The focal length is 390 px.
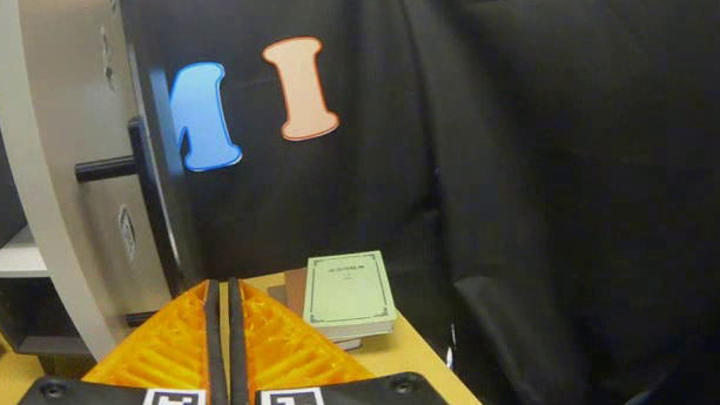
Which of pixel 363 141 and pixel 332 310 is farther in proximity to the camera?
pixel 363 141

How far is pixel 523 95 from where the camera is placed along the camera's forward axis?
79.4cm

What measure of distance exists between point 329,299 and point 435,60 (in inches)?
27.75

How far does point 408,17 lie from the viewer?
0.95 m

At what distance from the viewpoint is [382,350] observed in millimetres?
725

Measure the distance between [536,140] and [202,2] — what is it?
0.93 m

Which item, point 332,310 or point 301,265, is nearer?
point 332,310

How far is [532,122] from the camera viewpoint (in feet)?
2.61

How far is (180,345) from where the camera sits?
82 millimetres

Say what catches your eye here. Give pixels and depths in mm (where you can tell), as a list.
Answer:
- green book [348,295]: 719 mm
- door [46,82]

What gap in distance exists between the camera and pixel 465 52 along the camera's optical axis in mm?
889

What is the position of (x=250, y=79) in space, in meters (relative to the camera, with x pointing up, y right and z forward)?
(0.368, -0.278, 0.909)

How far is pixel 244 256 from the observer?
1023mm

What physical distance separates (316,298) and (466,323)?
19.61 inches

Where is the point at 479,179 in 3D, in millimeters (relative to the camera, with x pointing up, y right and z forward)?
(51, 306, 921)

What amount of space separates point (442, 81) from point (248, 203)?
63.2 cm

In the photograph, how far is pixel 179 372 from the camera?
0.07 meters

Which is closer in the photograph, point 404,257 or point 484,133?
point 484,133
